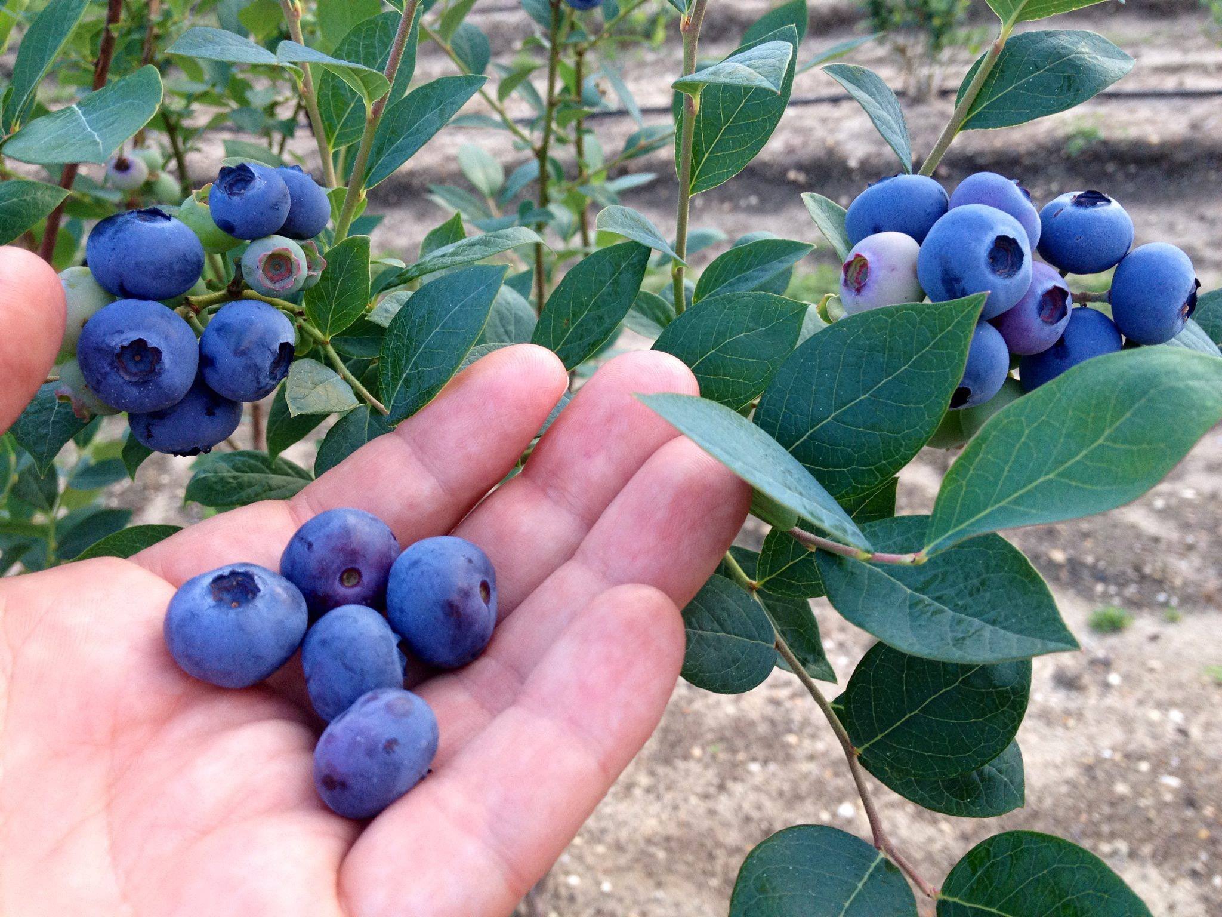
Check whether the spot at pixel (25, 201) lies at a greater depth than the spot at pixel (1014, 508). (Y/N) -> Y.
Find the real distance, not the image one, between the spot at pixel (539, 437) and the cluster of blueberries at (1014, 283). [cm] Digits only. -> 10.3
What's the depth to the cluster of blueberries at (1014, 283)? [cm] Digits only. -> 20.2
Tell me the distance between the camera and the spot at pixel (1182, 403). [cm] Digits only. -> 17.4
